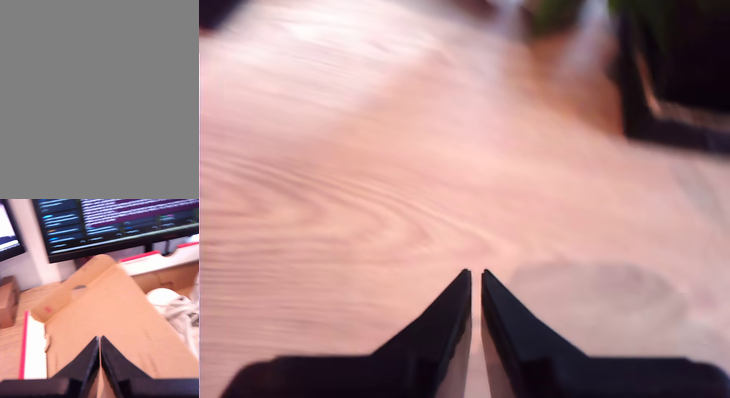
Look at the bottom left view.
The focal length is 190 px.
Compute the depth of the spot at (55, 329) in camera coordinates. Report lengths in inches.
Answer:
14.5 in.
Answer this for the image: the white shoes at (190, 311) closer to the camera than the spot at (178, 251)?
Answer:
Yes.
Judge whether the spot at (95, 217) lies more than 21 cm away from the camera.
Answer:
Yes.
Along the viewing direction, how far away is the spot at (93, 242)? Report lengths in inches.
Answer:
16.1 in.
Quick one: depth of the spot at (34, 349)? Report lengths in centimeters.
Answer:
32.2 cm.
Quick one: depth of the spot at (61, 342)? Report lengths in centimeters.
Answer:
33.0 cm.
